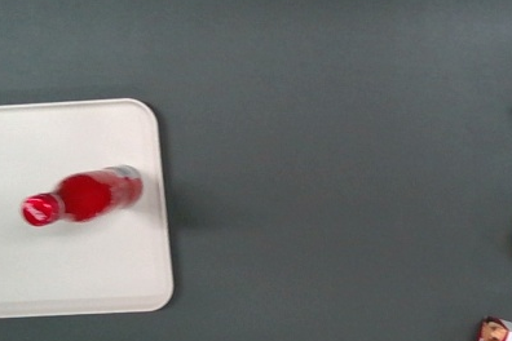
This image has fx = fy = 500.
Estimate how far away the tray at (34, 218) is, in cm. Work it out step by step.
True span: about 26.6 cm
Edges: (29, 104), (39, 313)
Span in the image = sqrt((39 - 29)^2 + (313 - 104)^2) = 209 px
Depth = focal length * true span / span in the image = 500 * 26.6 / 209 = 63.6 cm
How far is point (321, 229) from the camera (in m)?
0.63
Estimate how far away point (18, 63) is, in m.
0.60
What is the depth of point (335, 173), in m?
0.62
